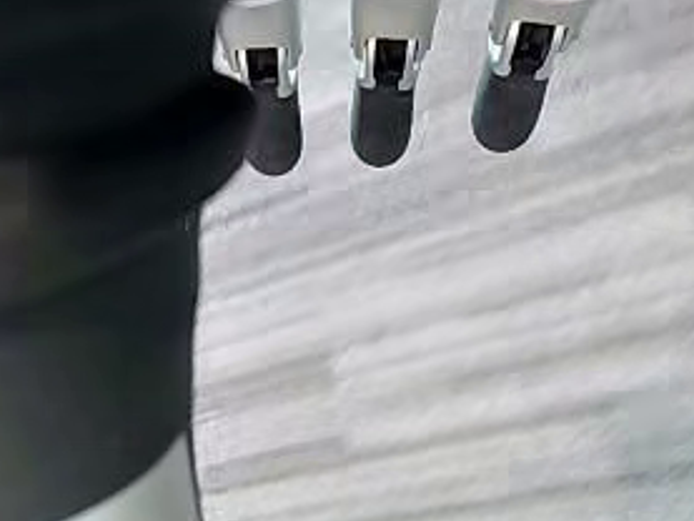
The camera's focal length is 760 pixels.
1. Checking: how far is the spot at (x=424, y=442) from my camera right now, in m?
0.634 m
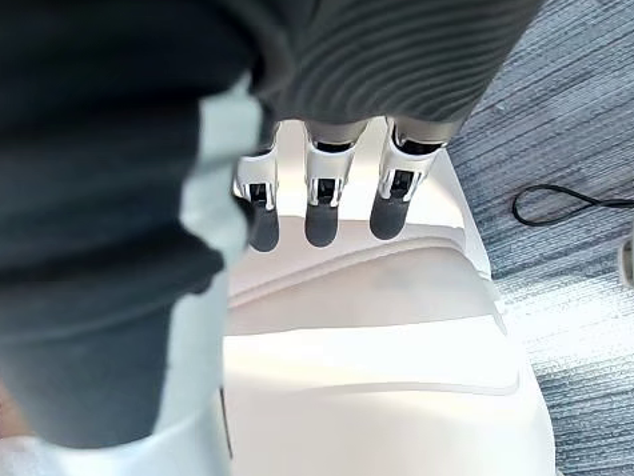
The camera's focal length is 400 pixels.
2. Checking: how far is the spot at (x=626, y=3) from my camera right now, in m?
0.527 m
